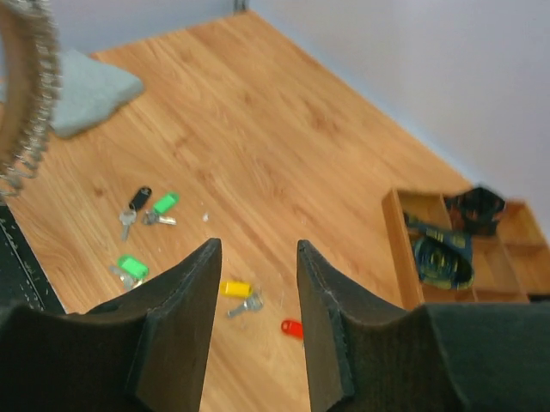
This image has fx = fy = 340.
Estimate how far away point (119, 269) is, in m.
0.46
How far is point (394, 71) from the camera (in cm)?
70.3
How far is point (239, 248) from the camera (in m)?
0.51
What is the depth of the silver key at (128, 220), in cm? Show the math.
Real span ≈ 4.4 cm
Endpoints: (128, 210), (128, 238)
Apparent span = 238 − 210 = 28 px
Depth = focal length × real span ÷ apparent span = 340 × 4.4 ÷ 28 = 53.4 cm
